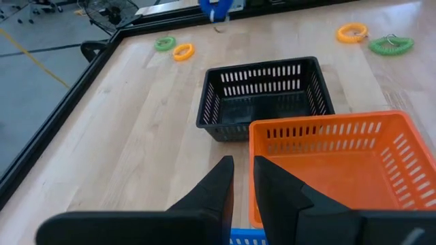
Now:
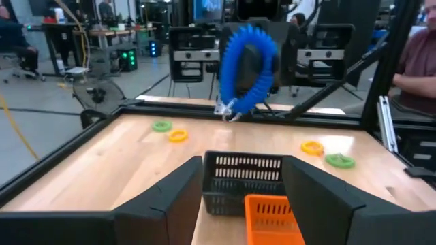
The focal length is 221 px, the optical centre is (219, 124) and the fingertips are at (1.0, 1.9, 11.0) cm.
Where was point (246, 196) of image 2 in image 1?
[251, 123]
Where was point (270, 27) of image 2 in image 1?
out of view
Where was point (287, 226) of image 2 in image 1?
[306, 148]
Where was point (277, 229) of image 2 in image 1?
[295, 151]
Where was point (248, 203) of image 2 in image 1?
[253, 131]
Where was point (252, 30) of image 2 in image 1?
out of view
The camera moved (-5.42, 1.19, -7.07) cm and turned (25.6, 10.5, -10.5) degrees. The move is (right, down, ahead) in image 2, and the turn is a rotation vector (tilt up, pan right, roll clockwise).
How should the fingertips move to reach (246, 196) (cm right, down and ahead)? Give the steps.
In image 1: (251, 123)
Lens distortion: small
Without the rotation = (251, 123) rotated by (-25.6, -10.5, 10.5) degrees = (201, 231)
Disparity in x = 201 - 246 = -45 px
Pixels from centre = 201 - 219 = -18 px
Depth = (focal length · move right - pixels from centre · move ahead) / disparity = (221 · (-5.42) - (-18) · (-7.07)) / (-45) = (-1197.82 - 127.26) / (-45) = -1325.08 / (-45) = 29.4 cm
Right of the camera = (x - centre x) · depth / focal length = (246 - 219) · 29.4 / 221 = 3.6 cm
Down from the camera = (y - centre y) · depth / focal length = (196 - 124) · 29.4 / 221 = 9.6 cm
Offset = (right, down, depth) - fingertips = (3.6, 9.6, 29.4) - (1.0, 1.9, 11.0) = (2.6, 7.7, 18.4) cm
If I closed now, would that point be between the fingertips? no
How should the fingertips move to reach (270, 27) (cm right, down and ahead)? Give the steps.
In image 1: out of view, so can't triangulate
Depth by eye ≈ 21.2 cm
Right of the camera = (x - centre x) · depth / focal length = (270 - 219) · 21.2 / 221 = 4.9 cm
Down from the camera = (y - centre y) · depth / focal length = (27 - 124) · 21.2 / 221 = -9.3 cm
Offset = (right, down, depth) - fingertips = (4.9, -9.3, 21.2) - (1.0, 1.9, 11.0) = (3.9, -11.2, 10.2) cm
If I closed now, would that point be between the fingertips? no
